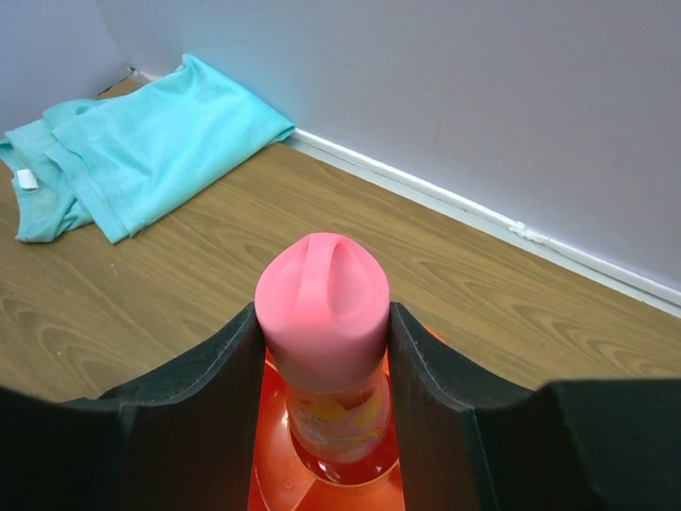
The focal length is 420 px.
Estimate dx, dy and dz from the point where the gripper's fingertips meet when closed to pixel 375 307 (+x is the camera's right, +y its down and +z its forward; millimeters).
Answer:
(16, -5, -21)

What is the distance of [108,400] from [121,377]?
331 mm

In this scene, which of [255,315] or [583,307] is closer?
[255,315]

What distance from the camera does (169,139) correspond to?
49.0 centimetres

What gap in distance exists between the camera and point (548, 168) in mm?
374

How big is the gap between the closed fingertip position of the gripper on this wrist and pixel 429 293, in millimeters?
250

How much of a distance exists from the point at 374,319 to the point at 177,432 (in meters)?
0.07

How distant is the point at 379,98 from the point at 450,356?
1.246 feet

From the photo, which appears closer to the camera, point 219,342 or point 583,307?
point 219,342

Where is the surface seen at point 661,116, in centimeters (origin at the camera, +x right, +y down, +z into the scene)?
(22.6, -10.0, 29.3)

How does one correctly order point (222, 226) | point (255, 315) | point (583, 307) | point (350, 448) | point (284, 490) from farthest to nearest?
point (222, 226)
point (583, 307)
point (284, 490)
point (350, 448)
point (255, 315)

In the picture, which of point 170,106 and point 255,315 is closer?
point 255,315

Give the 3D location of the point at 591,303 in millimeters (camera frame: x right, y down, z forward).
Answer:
(222, 41, 371)

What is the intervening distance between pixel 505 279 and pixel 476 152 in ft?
0.41

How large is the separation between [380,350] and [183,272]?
324mm

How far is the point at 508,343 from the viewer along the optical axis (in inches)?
13.91

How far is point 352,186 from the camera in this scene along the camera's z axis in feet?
1.52

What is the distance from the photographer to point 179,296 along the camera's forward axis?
39.3 cm

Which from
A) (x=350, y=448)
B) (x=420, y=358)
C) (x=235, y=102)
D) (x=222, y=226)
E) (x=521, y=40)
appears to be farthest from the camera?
(x=235, y=102)

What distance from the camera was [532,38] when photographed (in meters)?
0.30

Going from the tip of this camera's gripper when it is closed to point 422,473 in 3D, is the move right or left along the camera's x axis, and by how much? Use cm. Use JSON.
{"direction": "right", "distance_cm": 2.1}

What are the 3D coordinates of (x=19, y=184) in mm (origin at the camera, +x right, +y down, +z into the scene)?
(-370, -83, 471)

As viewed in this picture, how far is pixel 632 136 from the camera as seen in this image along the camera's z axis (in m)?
0.31

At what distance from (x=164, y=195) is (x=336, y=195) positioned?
0.19m

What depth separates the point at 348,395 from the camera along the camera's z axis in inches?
5.45

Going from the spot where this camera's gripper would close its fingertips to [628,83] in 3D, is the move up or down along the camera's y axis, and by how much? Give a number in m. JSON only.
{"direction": "up", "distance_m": 0.142}

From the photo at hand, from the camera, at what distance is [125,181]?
0.46m
